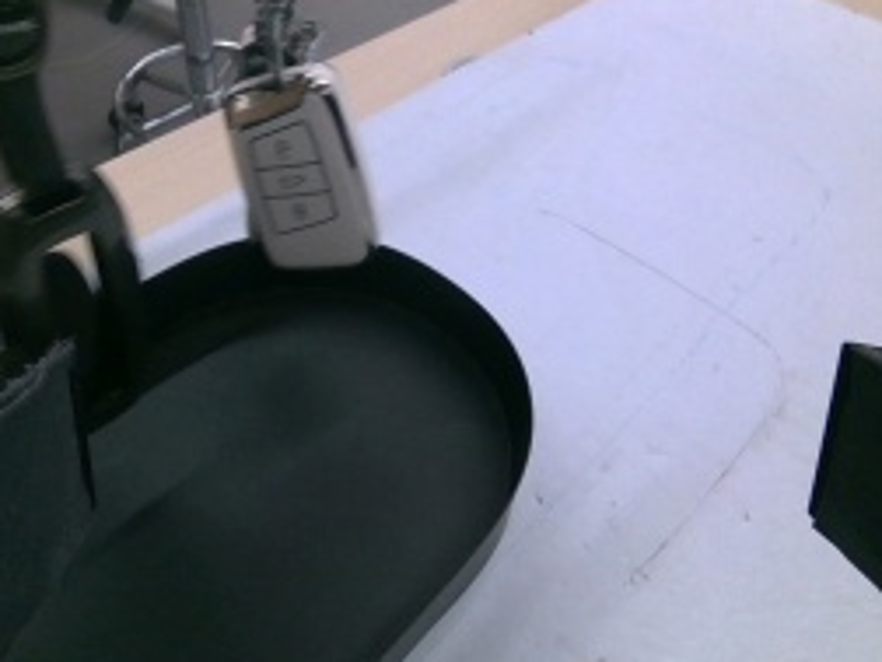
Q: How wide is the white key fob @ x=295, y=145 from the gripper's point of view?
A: ~3.6cm
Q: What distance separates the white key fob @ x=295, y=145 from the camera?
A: ~21.7cm
